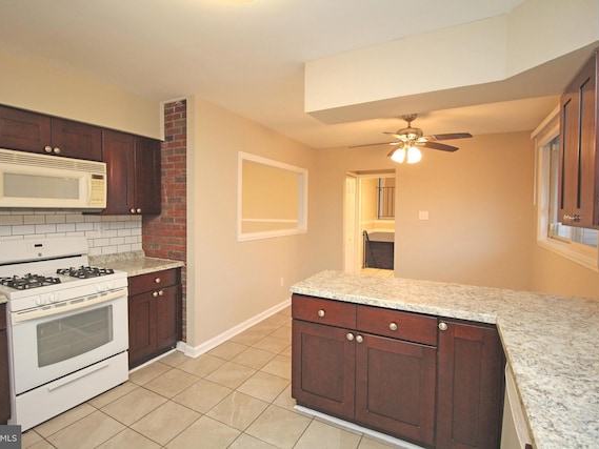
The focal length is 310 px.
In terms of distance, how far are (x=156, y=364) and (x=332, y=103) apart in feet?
8.88

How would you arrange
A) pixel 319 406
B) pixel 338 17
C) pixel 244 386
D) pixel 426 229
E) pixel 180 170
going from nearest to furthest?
pixel 338 17
pixel 319 406
pixel 244 386
pixel 180 170
pixel 426 229

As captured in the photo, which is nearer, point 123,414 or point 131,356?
point 123,414

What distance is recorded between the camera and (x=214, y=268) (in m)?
3.20

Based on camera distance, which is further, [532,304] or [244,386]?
[244,386]

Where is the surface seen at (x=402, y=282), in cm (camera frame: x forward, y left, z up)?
(226, -73, -41)

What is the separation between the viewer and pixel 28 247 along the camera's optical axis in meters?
2.38

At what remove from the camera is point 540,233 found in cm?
376

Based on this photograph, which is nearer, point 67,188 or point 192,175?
point 67,188

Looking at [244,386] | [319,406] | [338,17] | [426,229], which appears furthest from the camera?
[426,229]

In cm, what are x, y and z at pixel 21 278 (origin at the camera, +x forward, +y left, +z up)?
(222, 205, -40)

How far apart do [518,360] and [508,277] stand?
3.66 meters

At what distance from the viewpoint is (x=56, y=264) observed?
254 cm

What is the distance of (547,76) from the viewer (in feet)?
5.56

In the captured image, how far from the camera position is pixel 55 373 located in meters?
2.04

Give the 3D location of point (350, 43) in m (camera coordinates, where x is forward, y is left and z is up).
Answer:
(2.03, -0.32, 1.16)

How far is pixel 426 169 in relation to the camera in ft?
15.2

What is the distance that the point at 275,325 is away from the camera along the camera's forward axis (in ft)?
12.8

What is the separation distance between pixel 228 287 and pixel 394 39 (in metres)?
2.72

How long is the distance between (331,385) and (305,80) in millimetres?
2096

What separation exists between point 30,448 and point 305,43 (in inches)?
117

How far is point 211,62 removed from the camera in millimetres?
2269

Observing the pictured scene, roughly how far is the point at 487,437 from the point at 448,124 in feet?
10.7
